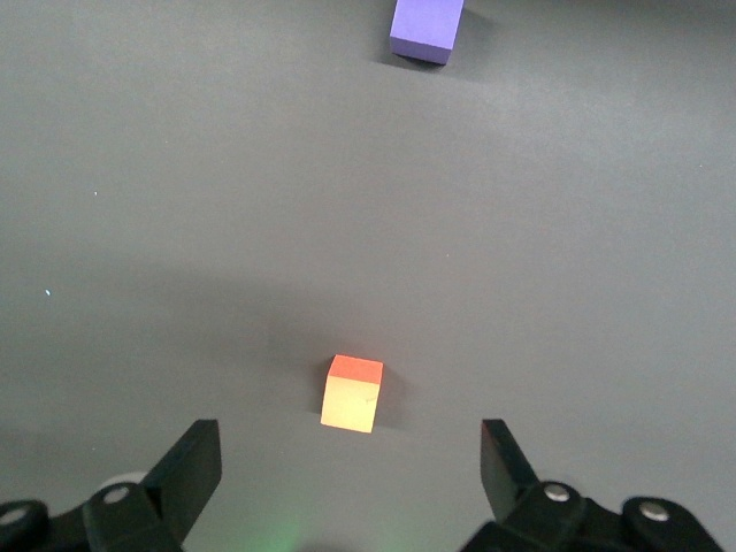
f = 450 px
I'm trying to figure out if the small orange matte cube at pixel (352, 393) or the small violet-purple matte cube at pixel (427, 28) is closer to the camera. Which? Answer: small violet-purple matte cube
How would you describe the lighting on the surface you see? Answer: Dim and uneven, with soft shadows
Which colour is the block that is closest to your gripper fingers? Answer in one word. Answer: Orange
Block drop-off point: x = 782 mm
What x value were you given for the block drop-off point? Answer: 782 mm
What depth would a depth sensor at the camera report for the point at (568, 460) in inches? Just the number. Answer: 22.0
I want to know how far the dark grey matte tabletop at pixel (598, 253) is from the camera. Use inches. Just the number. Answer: 19.8
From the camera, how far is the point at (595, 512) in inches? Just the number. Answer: 4.2
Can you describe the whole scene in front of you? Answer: I'm looking at a plain grey surface with two blocks on it. One is purple and cut off by the top edge of the view, and the other has an orange-red face and a bright yellow-orange face. My two black gripper fingers reach in from the bottom corners.
